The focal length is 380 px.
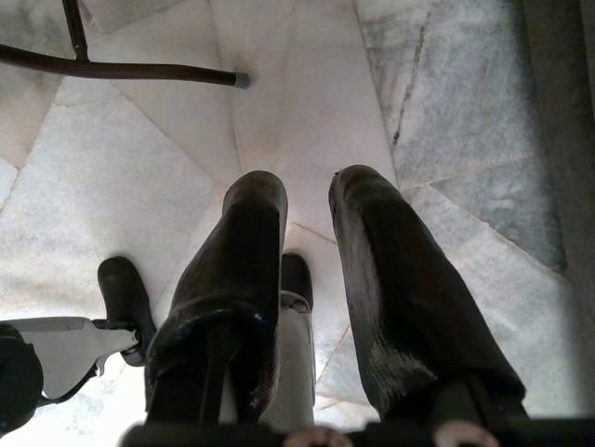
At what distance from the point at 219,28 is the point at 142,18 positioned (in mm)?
137

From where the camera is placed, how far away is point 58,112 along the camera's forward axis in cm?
67.7

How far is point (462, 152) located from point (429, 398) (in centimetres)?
65.0

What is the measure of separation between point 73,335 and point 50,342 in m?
0.043

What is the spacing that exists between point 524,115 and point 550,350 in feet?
1.353

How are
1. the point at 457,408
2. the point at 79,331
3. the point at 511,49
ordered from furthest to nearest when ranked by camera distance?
the point at 511,49
the point at 79,331
the point at 457,408

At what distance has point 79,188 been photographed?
678mm

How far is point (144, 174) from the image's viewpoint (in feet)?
2.198

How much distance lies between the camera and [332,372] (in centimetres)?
67.0

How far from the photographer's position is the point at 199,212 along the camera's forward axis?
0.666m

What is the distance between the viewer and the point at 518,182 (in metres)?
0.650

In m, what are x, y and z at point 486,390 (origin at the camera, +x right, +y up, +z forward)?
(0.040, -0.035, 0.078)

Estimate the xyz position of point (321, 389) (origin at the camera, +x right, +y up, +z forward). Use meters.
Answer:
(0.050, -0.296, 0.673)

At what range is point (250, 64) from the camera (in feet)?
2.156

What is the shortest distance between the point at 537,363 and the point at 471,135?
1.366 ft

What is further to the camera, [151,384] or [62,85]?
[62,85]

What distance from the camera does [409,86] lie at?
64.9 centimetres

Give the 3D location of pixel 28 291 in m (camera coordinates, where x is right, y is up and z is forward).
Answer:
(-0.479, -0.124, 0.693)

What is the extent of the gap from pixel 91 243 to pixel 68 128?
0.679 feet

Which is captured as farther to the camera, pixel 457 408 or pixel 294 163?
pixel 294 163

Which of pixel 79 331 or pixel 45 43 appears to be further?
pixel 45 43

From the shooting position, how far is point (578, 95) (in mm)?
476

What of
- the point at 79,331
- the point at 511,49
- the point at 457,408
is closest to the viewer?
the point at 457,408
